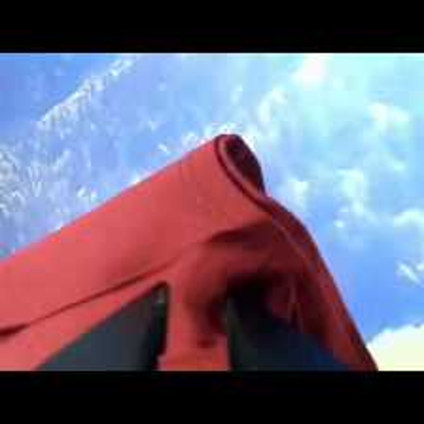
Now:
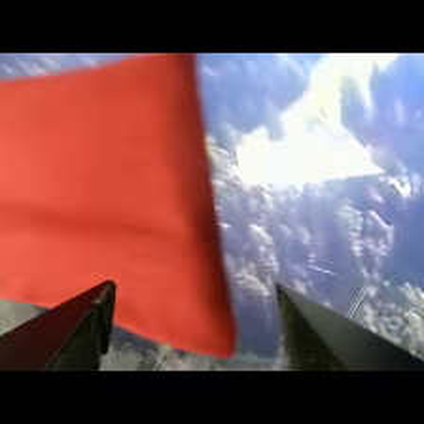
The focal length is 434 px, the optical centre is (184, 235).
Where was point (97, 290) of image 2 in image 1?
on the gripper
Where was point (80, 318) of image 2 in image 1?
on the gripper
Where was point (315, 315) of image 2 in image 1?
on the gripper
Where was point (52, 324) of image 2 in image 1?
on the gripper
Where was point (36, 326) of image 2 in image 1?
on the gripper
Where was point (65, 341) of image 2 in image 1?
on the gripper
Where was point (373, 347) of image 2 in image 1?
on the gripper
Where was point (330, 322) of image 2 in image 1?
on the gripper
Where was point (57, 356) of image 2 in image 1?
on the gripper
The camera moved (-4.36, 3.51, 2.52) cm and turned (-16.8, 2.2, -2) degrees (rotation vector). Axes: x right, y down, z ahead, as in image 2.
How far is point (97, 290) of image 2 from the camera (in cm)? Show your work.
Same point in image 1: it moves with the camera, so can't triangulate
Estimated depth ≈ 18.6 cm
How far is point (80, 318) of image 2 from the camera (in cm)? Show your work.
Same point in image 1: it moves with the camera, so can't triangulate
Estimated depth ≈ 16.1 cm
